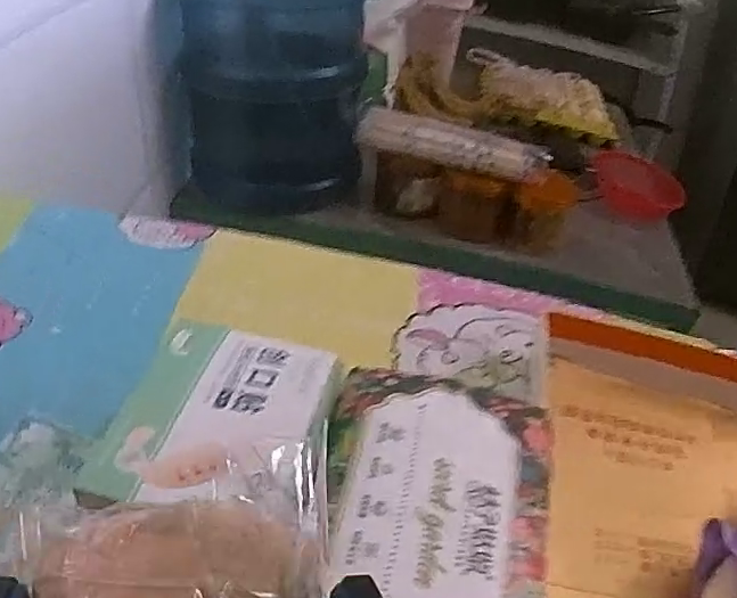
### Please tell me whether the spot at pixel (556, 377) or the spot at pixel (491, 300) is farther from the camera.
The spot at pixel (491, 300).

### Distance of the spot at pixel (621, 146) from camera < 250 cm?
Yes.

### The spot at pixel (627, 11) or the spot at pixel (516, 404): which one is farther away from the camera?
The spot at pixel (627, 11).

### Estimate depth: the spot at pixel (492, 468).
About 23.4 cm.

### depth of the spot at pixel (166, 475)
About 20.3 cm.

